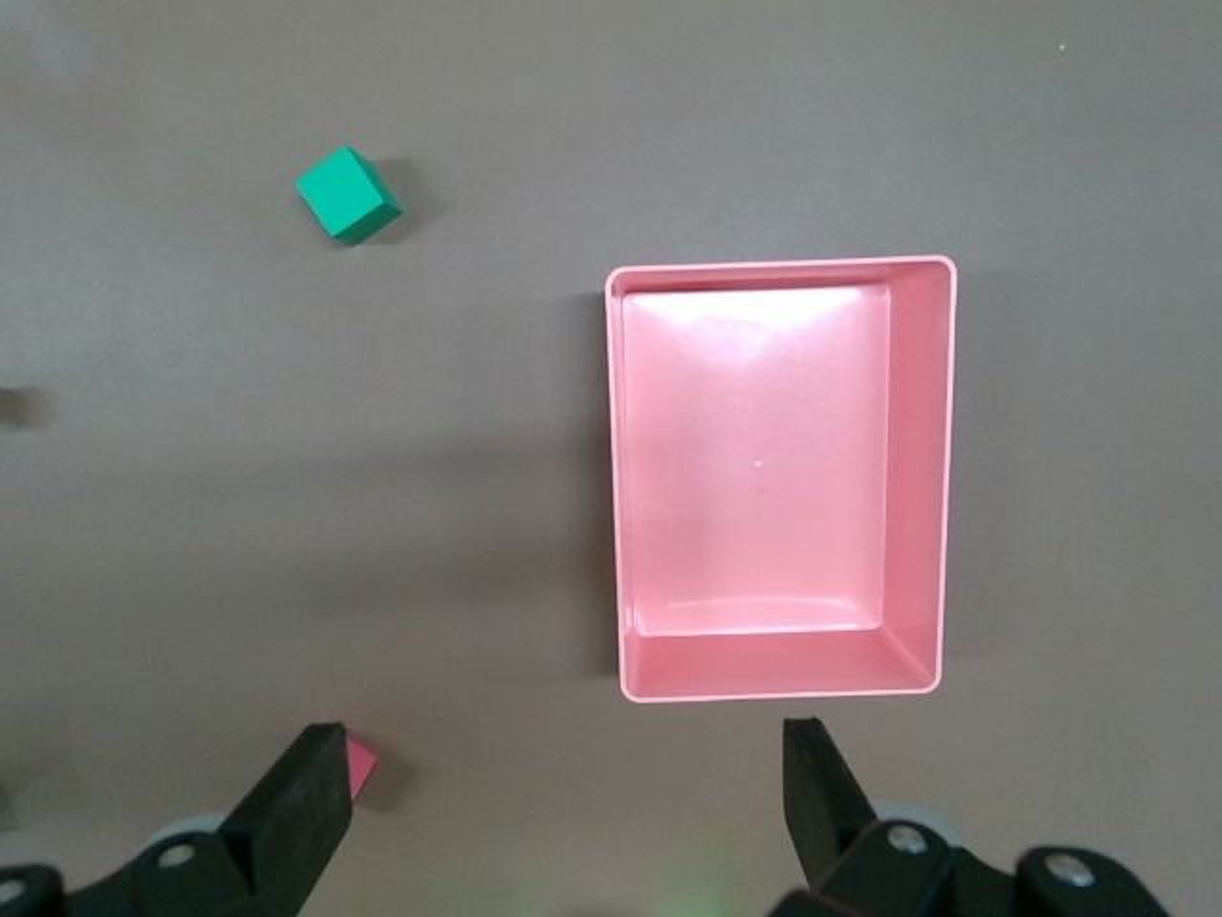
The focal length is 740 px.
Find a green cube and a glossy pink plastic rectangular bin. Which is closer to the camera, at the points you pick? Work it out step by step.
Green cube: at (346, 191), depth: about 54.4 cm
Glossy pink plastic rectangular bin: at (783, 390), depth: about 61.5 cm
Comparison: 54.4 < 61.5
Closer to the camera: green cube
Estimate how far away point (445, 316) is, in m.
0.611
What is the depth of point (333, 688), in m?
0.672
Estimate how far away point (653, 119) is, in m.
0.580
